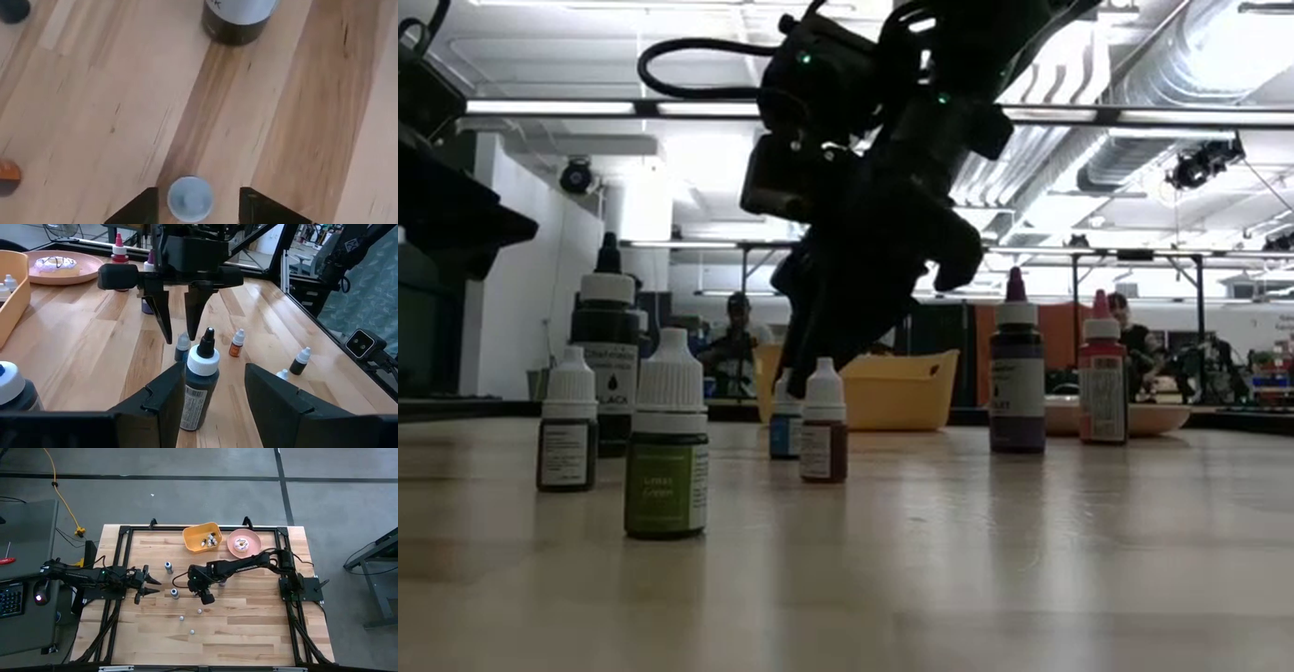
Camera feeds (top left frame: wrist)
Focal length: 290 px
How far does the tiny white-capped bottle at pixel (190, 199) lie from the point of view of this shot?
Close to 0.102 metres.
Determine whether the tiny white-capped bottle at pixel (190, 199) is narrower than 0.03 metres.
yep
